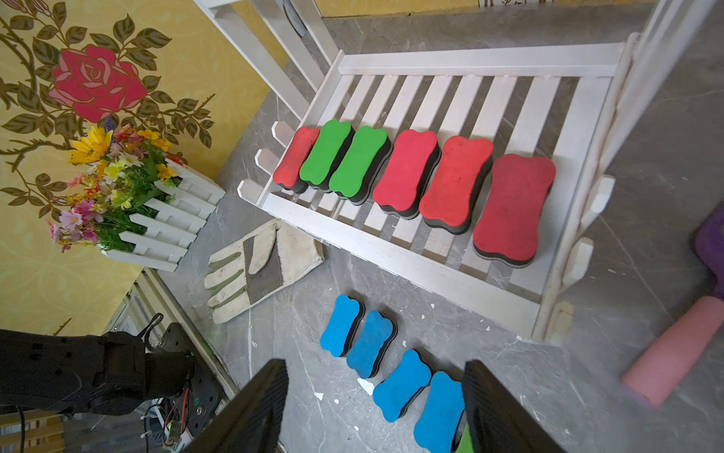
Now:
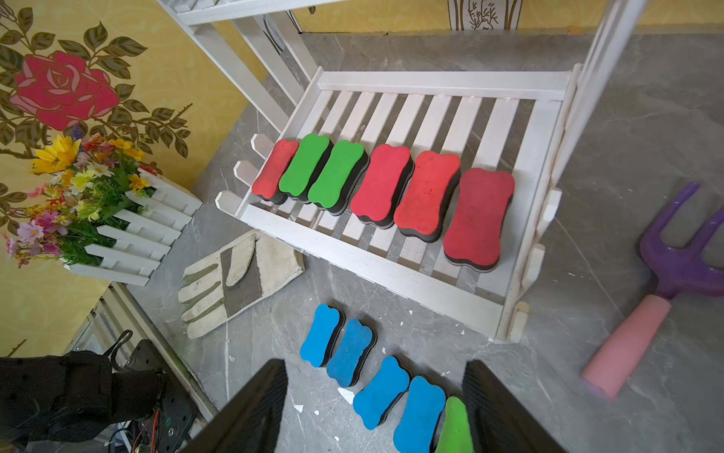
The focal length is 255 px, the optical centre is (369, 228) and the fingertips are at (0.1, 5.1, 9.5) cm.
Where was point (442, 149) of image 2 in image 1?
[472, 134]
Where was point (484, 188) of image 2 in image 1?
[520, 176]
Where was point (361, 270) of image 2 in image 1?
[383, 261]
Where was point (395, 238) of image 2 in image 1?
[420, 229]
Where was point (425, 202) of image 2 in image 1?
[453, 191]
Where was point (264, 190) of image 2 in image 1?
[284, 179]
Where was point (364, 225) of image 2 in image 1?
[387, 215]
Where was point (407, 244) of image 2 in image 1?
[433, 236]
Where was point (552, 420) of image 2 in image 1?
[586, 425]
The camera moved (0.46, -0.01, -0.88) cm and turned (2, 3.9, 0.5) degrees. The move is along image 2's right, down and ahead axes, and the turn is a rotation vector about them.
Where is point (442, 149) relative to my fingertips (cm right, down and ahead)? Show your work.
In image 1: (472, 134)
Lens distortion: small
Corrected for the turn = (472, 134) rotated by (-2, -3.9, -0.5) degrees = (450, 145)
Disparity in x = 450 − 442 = 8 px, too small to triangulate
Depth ≈ 24.3 cm
Right of the camera ≈ 7.0 cm
Down from the camera ≈ -7.0 cm
Offset = (right, down, depth) − fingertips = (7.0, -7.0, 24.3) − (0.1, 5.1, 9.5) = (6.9, -12.1, 14.8) cm
Between the fingers? no
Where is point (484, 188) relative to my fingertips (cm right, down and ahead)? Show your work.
In image 1: (520, 176)
Lens distortion: small
Corrected for the turn = (520, 176) rotated by (-2, -3.9, -0.5) degrees = (496, 186)
Disparity in x = 496 − 484 = 12 px
Pixels from centre = 496 − 369 = 127 px
Depth = (focal length × move right − pixels from centre × move ahead) ÷ disparity = (255 × 0.46 − 127 × (-0.88)) ÷ 12 = (117.3 − (-111.76)) ÷ 12 = 229.06 ÷ 12 = 19.1 cm
Right of the camera ≈ 8.6 cm
Down from the camera ≈ -2.7 cm
Offset = (right, down, depth) − fingertips = (8.6, -2.7, 19.1) − (0.1, 5.1, 9.5) = (8.5, -7.8, 9.6) cm
Between the fingers? no
